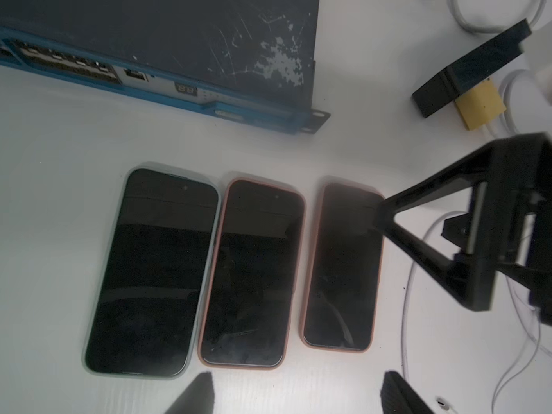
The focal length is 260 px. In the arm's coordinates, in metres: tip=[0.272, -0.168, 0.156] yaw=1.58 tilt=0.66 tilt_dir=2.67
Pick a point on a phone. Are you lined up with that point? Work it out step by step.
Phone: pixel (142, 333)
Spot straight below the gripper: (242, 313)
Error right in the image ≈ -0.075 m
Error up in the image ≈ -0.010 m
Image right, in the arm's axes = (cos(yaw), sin(yaw)) = (cos(1.58), sin(1.58)) = (-0.009, 1.000)
Image up, in the arm's axes = (-sin(yaw), cos(yaw)) = (-1.000, -0.009)
Move = error right · image right + error up · image up = -0.075 · (-0.009, 1.000) + (-0.010) · (-1.000, -0.009) = (0.011, -0.075) m
New position = tip + move = (0.272, -0.168) + (0.011, -0.075) = (0.283, -0.243) m
Length of the move = √(0.011² + (-0.075)²) = 0.076 m
Lined up (within 0.02 m)? 0.076 ≥ 0.02, so no
